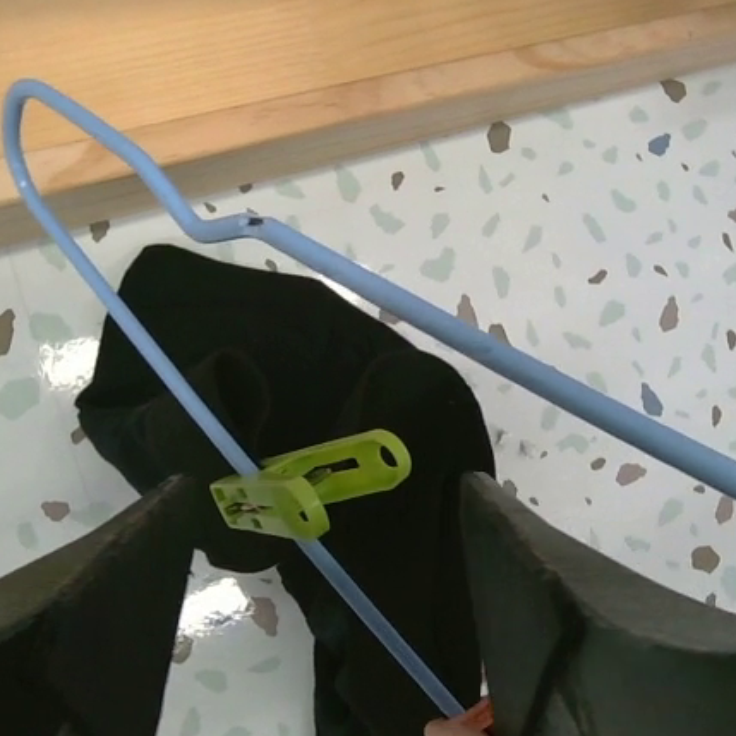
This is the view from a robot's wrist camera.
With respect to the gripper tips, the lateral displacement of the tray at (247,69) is five centimetres left.
